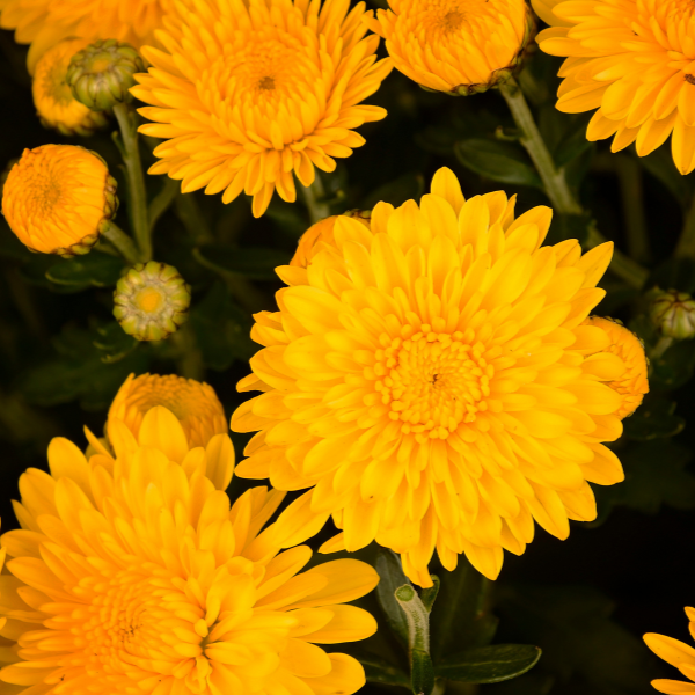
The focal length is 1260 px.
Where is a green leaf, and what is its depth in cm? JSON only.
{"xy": [489, 664], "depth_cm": 21.6}
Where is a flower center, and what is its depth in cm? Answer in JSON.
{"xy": [433, 382], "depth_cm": 20.3}
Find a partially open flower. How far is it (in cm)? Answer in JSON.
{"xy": [173, 399], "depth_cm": 22.1}
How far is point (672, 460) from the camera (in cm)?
24.9
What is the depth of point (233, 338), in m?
0.248
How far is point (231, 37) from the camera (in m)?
0.222
